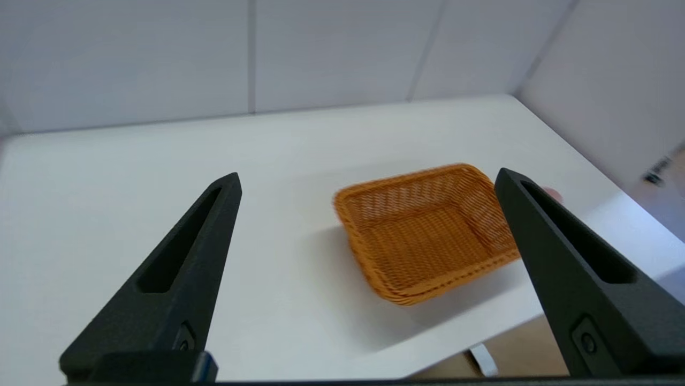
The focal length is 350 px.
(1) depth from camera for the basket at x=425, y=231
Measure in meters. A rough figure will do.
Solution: That's 0.60 m.
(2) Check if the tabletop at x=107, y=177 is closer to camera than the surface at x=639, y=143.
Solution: yes
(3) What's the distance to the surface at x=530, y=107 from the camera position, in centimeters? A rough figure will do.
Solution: I'd estimate 101 cm.
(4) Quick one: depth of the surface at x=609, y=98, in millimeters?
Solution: I'd estimate 817 mm.
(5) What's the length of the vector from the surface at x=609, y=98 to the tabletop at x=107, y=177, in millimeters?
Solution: They're about 1066 mm apart.
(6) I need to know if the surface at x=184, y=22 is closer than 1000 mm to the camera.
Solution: yes
